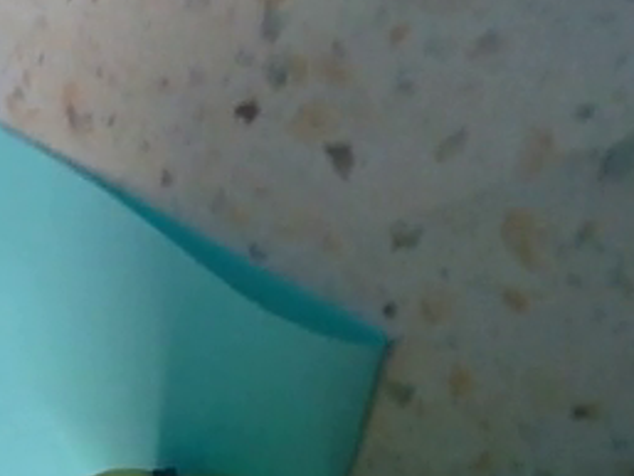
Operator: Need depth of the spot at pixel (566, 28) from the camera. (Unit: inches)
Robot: 2.4 in.
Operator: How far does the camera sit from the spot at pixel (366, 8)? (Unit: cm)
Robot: 6.8 cm.
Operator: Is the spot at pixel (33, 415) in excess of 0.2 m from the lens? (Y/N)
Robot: N.
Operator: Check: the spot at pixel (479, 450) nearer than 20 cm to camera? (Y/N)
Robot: Y.
